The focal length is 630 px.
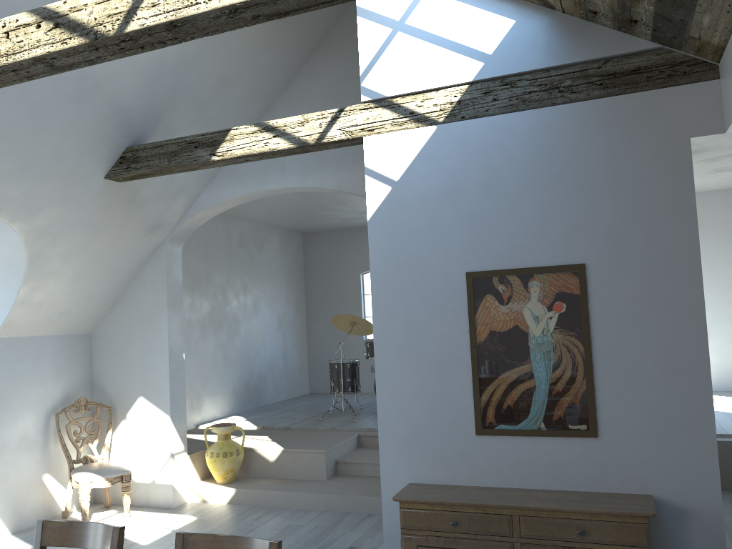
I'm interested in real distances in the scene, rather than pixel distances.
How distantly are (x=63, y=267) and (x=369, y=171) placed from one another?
3168 mm

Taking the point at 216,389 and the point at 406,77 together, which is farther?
the point at 216,389

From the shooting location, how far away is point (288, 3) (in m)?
2.55

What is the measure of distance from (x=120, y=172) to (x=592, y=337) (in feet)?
12.7

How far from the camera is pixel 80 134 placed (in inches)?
189

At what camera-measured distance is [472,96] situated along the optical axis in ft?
13.7

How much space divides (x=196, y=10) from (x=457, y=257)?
2249 millimetres

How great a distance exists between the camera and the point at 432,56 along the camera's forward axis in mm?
4287

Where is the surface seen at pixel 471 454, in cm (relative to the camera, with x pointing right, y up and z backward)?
(68, -115, -407)

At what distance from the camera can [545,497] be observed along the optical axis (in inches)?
147

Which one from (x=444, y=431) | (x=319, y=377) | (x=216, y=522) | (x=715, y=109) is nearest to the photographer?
(x=715, y=109)

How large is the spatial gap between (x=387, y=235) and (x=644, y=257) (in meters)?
1.62

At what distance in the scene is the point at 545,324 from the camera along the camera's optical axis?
394 centimetres

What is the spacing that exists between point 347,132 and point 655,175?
204cm

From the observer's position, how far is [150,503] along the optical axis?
651 cm

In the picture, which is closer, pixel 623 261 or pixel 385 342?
pixel 623 261

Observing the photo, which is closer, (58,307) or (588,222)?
(588,222)

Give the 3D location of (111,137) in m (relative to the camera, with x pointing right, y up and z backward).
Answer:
(-2.02, 1.09, -5.04)

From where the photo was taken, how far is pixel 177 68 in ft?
16.4

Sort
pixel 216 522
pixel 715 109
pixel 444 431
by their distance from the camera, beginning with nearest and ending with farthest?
pixel 715 109, pixel 444 431, pixel 216 522

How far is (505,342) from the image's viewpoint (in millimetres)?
4018

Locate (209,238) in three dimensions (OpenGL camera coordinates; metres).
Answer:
(-2.23, 0.52, -9.07)

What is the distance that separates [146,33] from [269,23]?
280 centimetres
